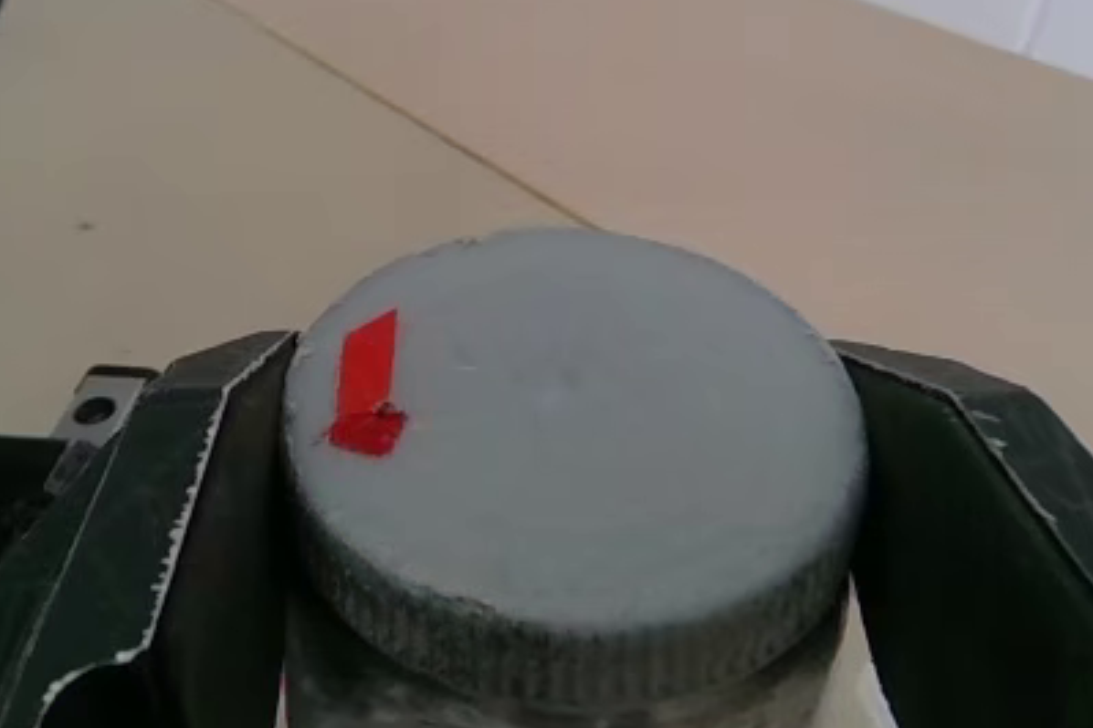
Please report the distance between the lens and the lid.
A: 3.3 in B: 0.4 in C: 1.6 in D: 0.8 in
A
width of the lid?
A: 2.4 in B: 1.2 in C: 1.7 in D: 3.5 in
C
